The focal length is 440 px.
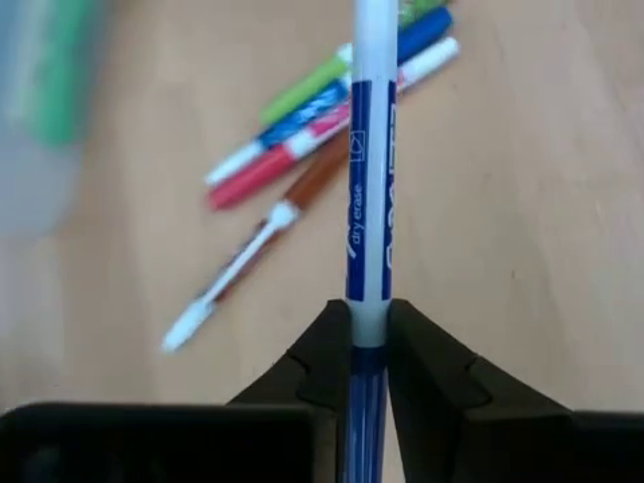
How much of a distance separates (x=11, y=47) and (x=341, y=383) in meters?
0.290

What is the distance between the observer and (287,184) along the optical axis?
0.736 feet

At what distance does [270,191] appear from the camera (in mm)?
226

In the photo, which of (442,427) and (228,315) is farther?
(228,315)

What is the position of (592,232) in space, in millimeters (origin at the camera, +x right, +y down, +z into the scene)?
(122, -4, 195)

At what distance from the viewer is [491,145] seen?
206mm

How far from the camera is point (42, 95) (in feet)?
0.746

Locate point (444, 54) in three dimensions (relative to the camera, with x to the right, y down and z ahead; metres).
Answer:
(0.059, -0.090, 0.208)

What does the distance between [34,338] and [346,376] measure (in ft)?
0.766

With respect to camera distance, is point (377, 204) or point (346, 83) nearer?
point (377, 204)

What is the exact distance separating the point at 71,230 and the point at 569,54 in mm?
270

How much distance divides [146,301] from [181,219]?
0.154 feet

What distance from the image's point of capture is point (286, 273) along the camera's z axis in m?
0.220

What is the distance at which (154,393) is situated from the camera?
223 mm

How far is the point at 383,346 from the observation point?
96 mm

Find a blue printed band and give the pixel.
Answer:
(357,175)

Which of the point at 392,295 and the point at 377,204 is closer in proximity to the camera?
the point at 377,204

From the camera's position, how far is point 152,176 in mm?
235
